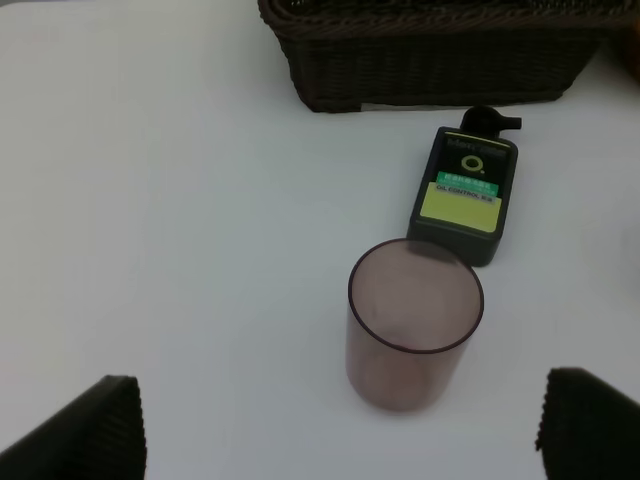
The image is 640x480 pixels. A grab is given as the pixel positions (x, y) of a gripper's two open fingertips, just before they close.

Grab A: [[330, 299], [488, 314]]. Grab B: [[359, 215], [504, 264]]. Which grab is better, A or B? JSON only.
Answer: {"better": "A", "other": "misses"}

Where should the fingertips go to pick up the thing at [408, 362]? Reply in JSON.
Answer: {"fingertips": [[328, 295], [491, 342]]}

